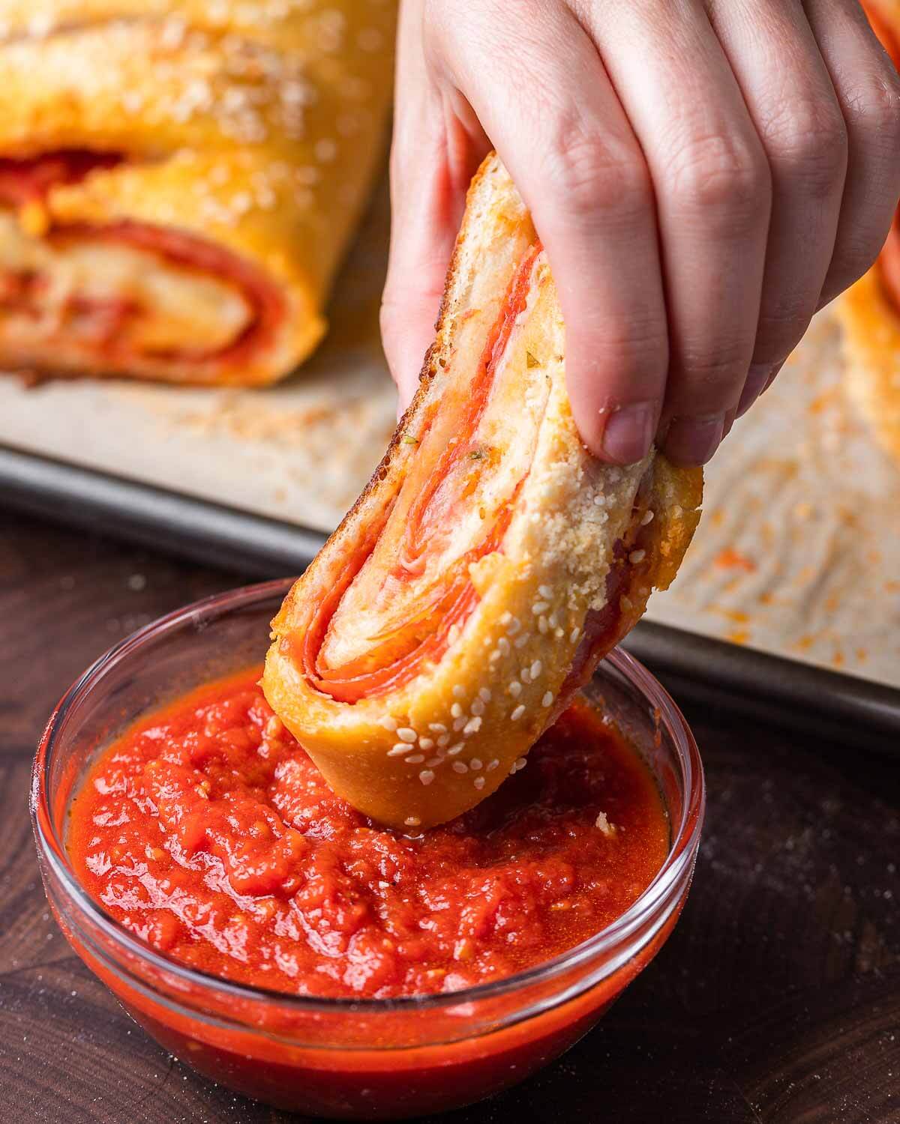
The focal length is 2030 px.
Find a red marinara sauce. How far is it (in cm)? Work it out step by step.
Position in the image: (346, 877)
Endpoints: (67, 841), (657, 868)
Apparent size = √((657 - 67)² + (868 - 841)²) = 591 px
True size ≈ 10.2 cm
Depth = focal length · true size / apparent size = 2030 · 10.2 / 591 = 35.0 cm
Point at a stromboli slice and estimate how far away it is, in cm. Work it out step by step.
Position in the image: (474, 552)
Endpoints: (388, 822), (514, 188)
Apparent size = √((514 - 388)² + (822 - 188)²) = 646 px
True size ≈ 10.9 cm
Depth = focal length · true size / apparent size = 2030 · 10.9 / 646 = 34.3 cm
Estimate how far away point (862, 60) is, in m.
0.334
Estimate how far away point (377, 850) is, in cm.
35.5
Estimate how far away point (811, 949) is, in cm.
40.2
